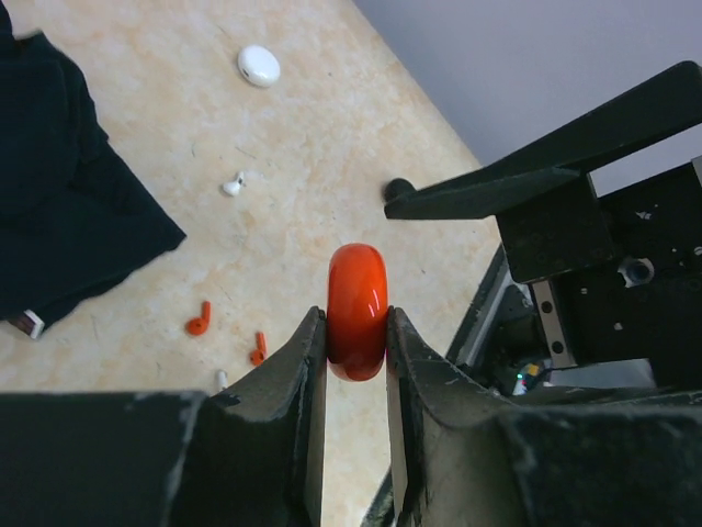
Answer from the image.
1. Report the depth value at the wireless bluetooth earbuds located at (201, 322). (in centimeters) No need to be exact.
36 cm.
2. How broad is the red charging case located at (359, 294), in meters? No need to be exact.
0.02 m.
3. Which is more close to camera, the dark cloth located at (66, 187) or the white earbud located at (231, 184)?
The dark cloth.
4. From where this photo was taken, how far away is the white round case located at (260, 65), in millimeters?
484 mm.
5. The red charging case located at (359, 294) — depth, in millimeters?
134 mm.
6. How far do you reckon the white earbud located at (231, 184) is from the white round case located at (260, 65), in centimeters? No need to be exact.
16 cm.
